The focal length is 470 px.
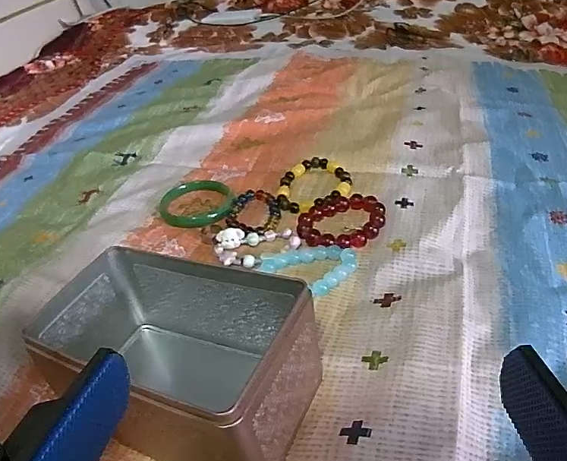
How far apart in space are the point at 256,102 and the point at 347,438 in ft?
1.691

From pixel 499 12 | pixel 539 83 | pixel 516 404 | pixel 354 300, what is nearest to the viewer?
pixel 516 404

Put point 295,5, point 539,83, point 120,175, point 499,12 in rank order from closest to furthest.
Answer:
point 120,175 < point 539,83 < point 499,12 < point 295,5

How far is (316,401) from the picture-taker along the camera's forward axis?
0.256 meters

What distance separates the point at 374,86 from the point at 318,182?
0.274 meters

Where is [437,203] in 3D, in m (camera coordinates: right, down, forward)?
(0.137, -0.024, 0.399)

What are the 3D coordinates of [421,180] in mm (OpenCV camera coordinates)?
(132, -48, 433)

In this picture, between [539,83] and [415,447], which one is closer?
[415,447]

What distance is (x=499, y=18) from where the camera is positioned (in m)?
0.853

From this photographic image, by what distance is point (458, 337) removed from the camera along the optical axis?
27.3 centimetres

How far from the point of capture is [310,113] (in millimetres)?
602

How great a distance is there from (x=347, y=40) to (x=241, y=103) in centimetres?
35.6

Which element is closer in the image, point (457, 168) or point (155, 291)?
point (155, 291)

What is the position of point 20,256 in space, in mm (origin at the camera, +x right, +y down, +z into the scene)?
(-258, 25, 404)

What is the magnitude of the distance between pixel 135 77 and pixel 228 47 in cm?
20.7

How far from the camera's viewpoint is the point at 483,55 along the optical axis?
745 millimetres

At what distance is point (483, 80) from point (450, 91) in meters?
0.090

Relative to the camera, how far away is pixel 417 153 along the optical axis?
1.558 feet

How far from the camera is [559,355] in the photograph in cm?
25.4

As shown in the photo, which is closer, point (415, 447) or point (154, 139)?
point (415, 447)

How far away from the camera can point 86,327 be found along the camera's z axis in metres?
0.272

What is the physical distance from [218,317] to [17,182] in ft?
1.399

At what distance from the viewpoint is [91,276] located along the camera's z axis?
0.903 ft
